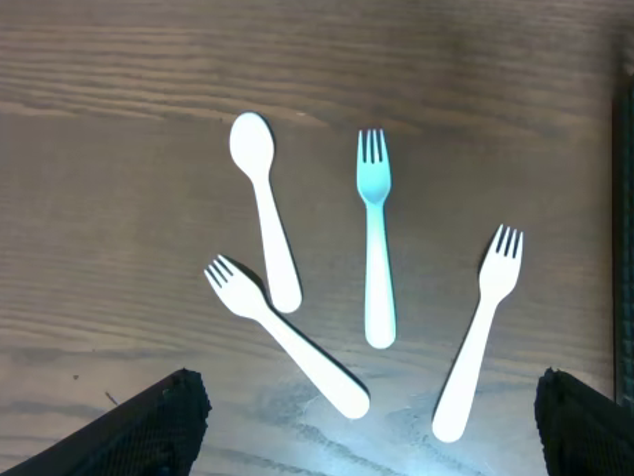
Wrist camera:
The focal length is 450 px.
the teal fork @ (374, 236) ↔ the white spoon @ (263, 225) distance = 85mm
camera depth of the teal fork @ (374, 236) = 334mm
lens-to-point (352, 225) distance = 340mm
the white spoon @ (263, 225) depth estimate = 351mm
